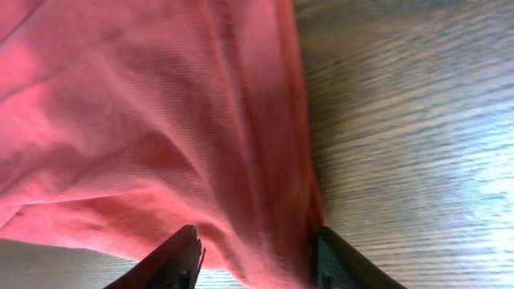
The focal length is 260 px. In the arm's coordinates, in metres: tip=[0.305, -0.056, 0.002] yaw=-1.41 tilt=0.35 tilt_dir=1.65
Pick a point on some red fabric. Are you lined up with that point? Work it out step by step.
Red fabric: at (154, 132)
Where the gripper would land: (260, 226)
Gap right in the image ≈ -0.050 m
Gap up in the image ≈ 0.030 m
Image right, in the arm's axes = (cos(yaw), sin(yaw)) = (cos(-1.41), sin(-1.41)) = (0.160, -0.987)
Image up, in the arm's axes = (-sin(yaw), cos(yaw)) = (0.987, 0.160)
Move = gap right · image right + gap up · image up = -0.050 · (0.160, -0.987) + 0.030 · (0.987, 0.160) = (0.022, 0.054) m
Target = tip + move = (0.305, -0.056) + (0.022, 0.054) = (0.327, -0.002) m
Distance to move = √(0.022² + 0.054²) = 0.058 m
Lined up (within 0.02 m)? 0.058 ≥ 0.02, so no
